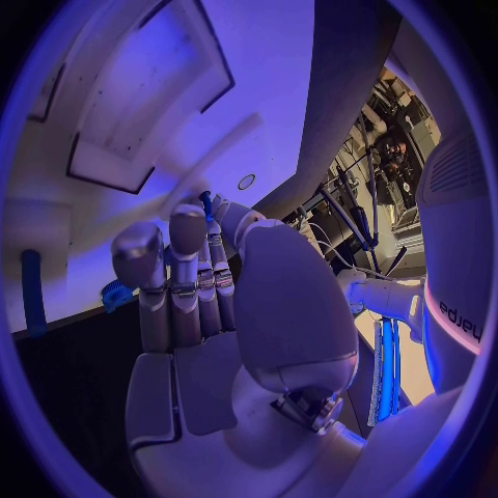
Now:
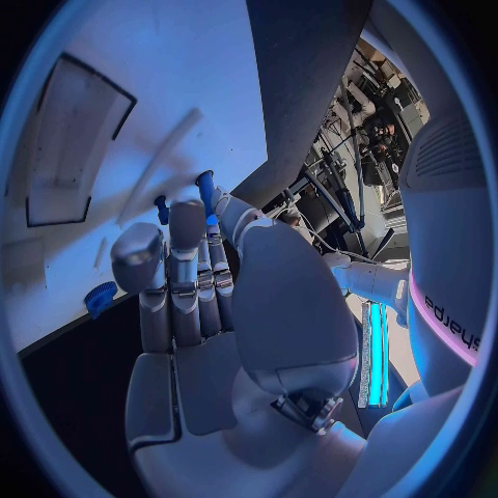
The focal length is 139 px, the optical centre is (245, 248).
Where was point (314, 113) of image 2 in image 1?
[339, 133]
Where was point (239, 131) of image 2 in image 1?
[282, 142]
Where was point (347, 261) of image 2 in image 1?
[363, 278]
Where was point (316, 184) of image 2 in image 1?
[332, 200]
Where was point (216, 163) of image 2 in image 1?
[259, 169]
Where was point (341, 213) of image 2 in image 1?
[355, 230]
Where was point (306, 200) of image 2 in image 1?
[319, 217]
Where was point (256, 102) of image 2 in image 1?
[300, 118]
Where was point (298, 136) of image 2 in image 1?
[323, 153]
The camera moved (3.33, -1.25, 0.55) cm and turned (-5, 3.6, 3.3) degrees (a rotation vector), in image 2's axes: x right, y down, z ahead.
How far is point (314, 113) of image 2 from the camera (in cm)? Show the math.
Match in image 1: (339, 133)
Lens distortion: too large to triangulate
Depth by eye ≈ 17.3 cm
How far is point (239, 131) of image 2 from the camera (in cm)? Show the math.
Match in image 1: (282, 142)
Lens distortion: too large to triangulate
Depth by eye ≈ 12.3 cm
